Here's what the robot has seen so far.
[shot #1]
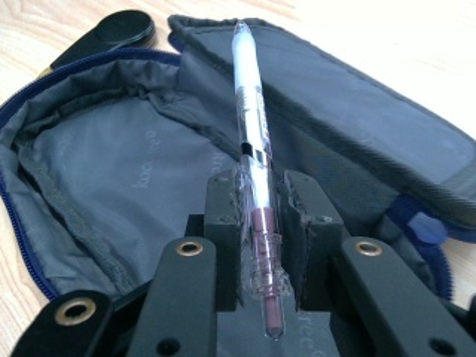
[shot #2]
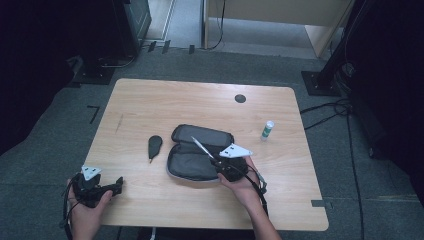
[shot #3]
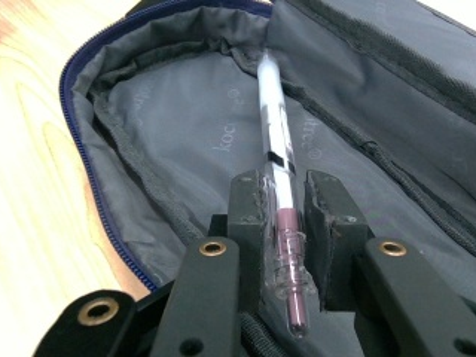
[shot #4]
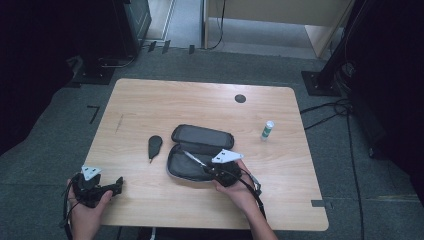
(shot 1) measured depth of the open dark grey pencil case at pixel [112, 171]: 178 millimetres
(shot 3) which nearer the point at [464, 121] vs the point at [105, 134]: the point at [464, 121]
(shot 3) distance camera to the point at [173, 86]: 179 millimetres
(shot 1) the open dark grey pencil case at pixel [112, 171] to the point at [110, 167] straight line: 3 millimetres
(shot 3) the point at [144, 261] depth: 110 millimetres
